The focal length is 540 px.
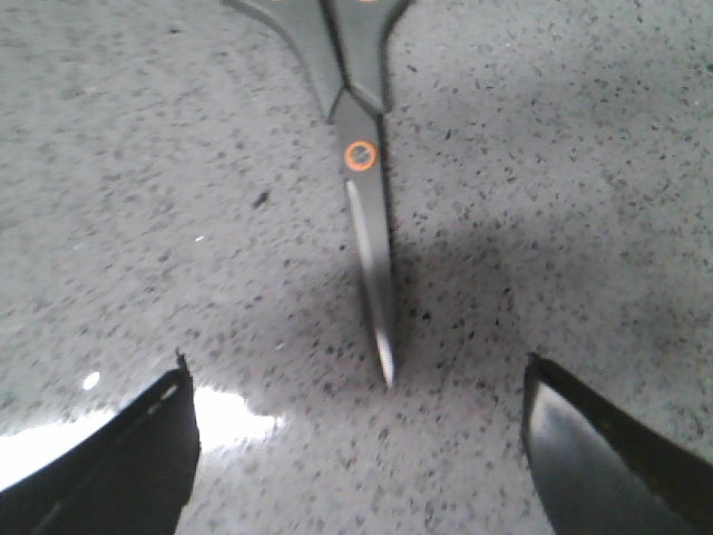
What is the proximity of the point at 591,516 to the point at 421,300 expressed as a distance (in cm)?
11.9

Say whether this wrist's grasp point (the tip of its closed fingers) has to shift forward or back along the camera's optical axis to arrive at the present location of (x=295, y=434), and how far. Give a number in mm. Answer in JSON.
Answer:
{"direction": "forward", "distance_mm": 78}

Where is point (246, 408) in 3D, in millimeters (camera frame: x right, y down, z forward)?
(-41, 54, 195)

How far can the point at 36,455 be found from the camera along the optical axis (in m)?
0.19

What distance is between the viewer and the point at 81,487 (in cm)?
7.4

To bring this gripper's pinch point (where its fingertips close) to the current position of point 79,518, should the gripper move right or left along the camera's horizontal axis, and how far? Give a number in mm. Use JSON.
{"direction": "left", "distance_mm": 35}

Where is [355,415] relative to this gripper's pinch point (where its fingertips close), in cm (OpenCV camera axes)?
(-0.2, 2.5, 7.9)

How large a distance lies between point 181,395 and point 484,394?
127 millimetres

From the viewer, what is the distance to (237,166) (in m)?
0.20

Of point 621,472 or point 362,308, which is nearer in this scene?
point 621,472

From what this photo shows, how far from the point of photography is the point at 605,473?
0.258 feet

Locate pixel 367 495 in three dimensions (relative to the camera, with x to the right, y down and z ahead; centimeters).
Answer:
(0.2, 8.5, 19.5)

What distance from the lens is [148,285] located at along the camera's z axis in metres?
0.20

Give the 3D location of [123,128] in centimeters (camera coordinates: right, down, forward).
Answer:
(-8.7, -4.6, 20.0)

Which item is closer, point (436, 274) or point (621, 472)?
point (621, 472)

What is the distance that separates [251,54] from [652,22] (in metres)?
0.15

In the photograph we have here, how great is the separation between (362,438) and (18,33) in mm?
194

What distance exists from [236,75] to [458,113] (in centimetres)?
8.4

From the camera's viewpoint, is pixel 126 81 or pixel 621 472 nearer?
pixel 621 472

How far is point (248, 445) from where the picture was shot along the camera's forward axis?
194 mm

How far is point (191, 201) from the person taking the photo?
199mm

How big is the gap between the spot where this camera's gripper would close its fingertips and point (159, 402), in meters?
0.04

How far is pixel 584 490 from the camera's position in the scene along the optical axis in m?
0.09

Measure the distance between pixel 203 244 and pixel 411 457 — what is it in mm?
107

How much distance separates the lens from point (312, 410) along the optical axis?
0.20 m
